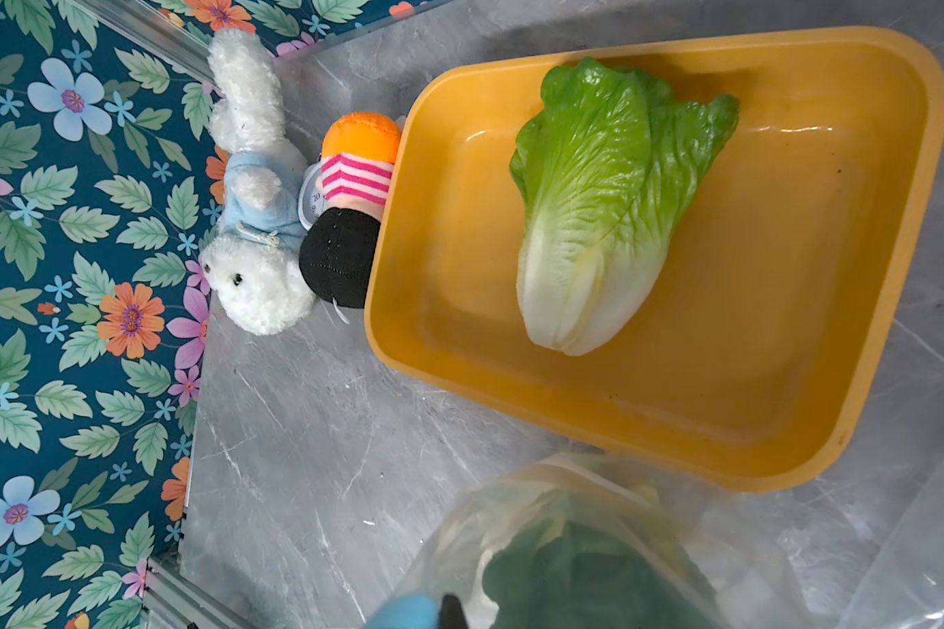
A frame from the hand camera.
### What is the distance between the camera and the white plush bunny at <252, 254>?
Estimated at 499mm.

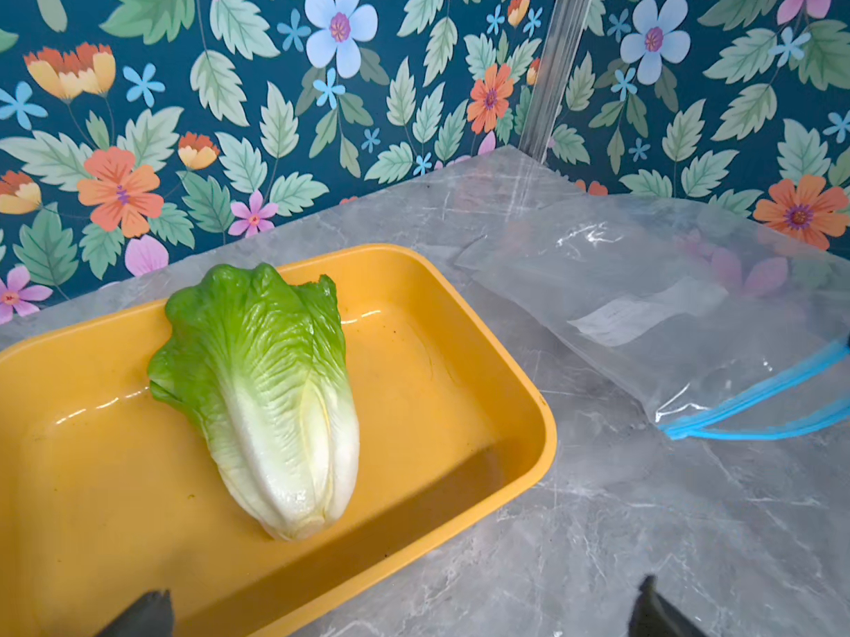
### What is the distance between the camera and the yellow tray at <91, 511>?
Estimated at 323mm.

